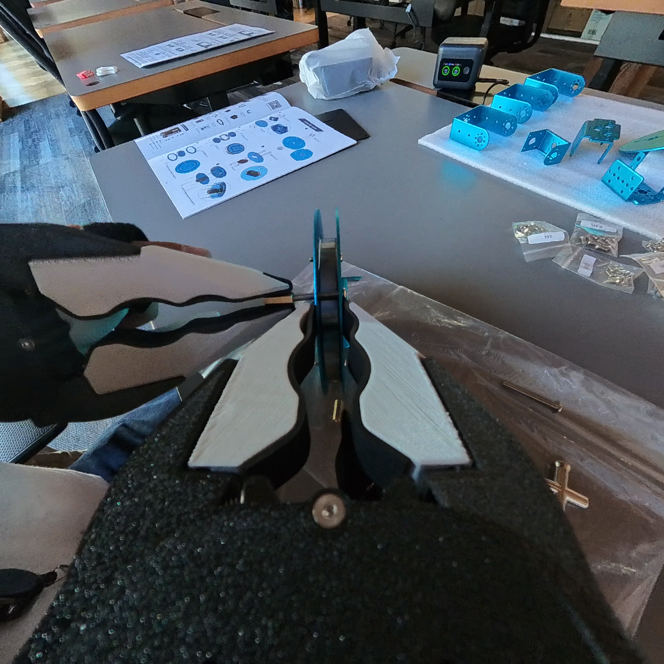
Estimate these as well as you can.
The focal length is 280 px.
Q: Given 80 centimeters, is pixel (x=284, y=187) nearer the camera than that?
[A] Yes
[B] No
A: A
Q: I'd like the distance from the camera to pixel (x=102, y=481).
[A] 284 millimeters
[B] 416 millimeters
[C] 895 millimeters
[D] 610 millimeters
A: A
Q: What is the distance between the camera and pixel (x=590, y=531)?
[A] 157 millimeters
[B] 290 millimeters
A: A
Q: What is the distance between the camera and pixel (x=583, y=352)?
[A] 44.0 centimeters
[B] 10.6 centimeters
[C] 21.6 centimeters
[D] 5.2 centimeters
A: C
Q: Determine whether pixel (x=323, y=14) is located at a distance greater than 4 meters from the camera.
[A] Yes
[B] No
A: B
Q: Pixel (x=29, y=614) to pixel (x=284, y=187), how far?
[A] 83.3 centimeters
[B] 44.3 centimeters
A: B
